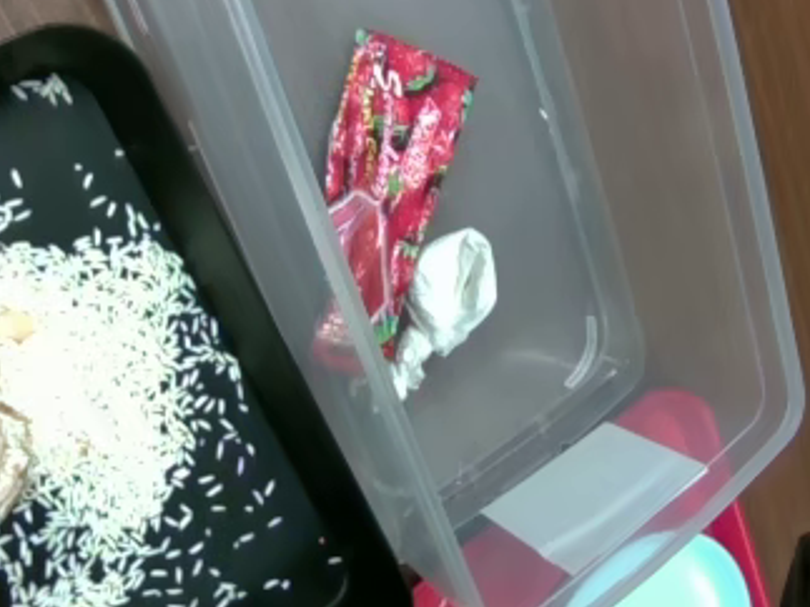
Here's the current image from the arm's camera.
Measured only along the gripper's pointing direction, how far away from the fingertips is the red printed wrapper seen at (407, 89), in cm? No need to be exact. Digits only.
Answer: 26
